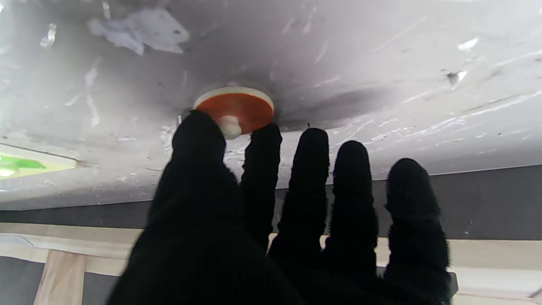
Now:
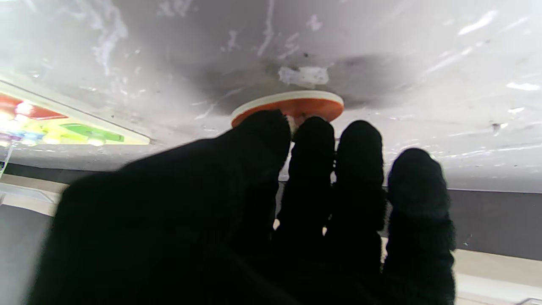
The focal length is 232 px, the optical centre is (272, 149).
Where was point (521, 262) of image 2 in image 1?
[532, 246]
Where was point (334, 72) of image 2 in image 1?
[184, 17]
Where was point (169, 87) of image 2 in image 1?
[18, 84]
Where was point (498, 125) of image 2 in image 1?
[455, 76]
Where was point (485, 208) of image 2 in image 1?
[482, 189]
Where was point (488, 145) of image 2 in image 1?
[456, 109]
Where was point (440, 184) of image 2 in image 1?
moved
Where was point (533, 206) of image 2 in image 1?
[534, 180]
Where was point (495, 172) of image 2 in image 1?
[480, 146]
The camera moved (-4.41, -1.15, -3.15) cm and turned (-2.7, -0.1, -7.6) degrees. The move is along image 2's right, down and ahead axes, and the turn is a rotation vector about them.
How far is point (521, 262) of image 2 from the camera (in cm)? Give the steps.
Match in image 1: (532, 246)
Lens distortion: too large to triangulate
Depth by eye ≈ 29.1 cm
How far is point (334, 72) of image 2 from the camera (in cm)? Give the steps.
Match in image 1: (184, 17)
Lens distortion: small
With the camera's turn undone = (184, 17) rotated by (2.7, 0.1, 7.6) degrees = (201, -9)
Shift in x = 201 - 334 = -133 px
Pixels from centre = 201 - 272 = -71 px
Depth = (focal length * move right - pixels from centre * move ahead) / shift = (232 * (-4.41) - (-71) * (-3.15)) / (-133) = (-1023.12 - 223.65) / (-133) = -1246.77 / (-133) = 9.4 cm
